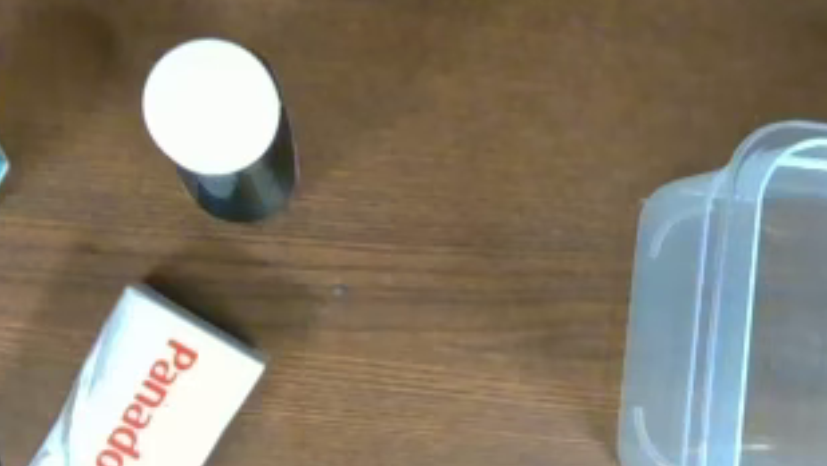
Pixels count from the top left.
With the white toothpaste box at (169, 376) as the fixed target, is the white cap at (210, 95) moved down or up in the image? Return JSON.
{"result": "down"}

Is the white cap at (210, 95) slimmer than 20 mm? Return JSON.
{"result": false}

